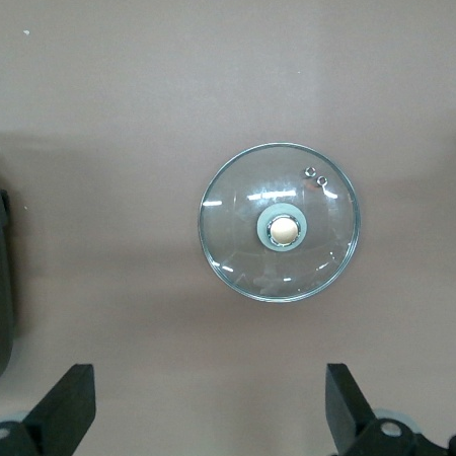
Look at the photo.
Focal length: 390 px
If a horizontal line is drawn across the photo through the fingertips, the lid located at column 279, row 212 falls above it.
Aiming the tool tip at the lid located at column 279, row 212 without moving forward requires 7.0cm right and 4.5cm up.
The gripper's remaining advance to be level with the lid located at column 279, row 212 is 39.5cm.
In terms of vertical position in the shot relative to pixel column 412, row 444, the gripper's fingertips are further up.
